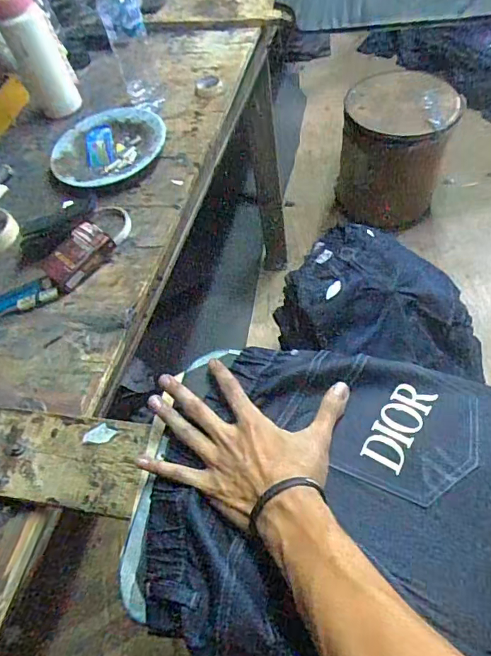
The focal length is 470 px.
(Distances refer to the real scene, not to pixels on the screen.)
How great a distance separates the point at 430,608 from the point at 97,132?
826 mm

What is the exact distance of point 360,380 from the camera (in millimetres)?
456

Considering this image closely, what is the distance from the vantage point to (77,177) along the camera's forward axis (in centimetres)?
76.6

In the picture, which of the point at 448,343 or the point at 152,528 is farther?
the point at 448,343

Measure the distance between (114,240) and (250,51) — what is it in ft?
1.86

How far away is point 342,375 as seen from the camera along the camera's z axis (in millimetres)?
457

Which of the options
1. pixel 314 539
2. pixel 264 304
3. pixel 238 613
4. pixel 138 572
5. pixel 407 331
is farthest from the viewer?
pixel 264 304

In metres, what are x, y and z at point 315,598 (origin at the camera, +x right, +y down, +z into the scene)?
(0.043, 0.167, 0.290)

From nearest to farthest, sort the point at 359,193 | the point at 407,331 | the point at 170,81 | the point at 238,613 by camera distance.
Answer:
the point at 238,613 < the point at 170,81 < the point at 407,331 < the point at 359,193

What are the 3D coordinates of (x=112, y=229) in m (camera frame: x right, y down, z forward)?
(-0.198, -0.146, 0.696)

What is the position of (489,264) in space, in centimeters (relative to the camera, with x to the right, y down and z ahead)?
(84.3, -21.8, 161.9)

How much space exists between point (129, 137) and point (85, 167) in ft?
0.30

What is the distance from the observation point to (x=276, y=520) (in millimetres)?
347

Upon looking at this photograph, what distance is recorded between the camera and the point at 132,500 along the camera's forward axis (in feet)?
1.48

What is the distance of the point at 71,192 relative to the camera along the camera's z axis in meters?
0.75

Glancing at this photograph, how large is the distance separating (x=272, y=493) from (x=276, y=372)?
0.13m

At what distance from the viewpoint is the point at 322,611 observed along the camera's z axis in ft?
0.92

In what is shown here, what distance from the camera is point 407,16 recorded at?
868mm

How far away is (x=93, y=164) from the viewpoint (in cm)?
79.2

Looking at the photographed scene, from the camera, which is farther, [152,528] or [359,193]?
[359,193]

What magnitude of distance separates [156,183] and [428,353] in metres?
0.73

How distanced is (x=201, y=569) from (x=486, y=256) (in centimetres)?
160.0
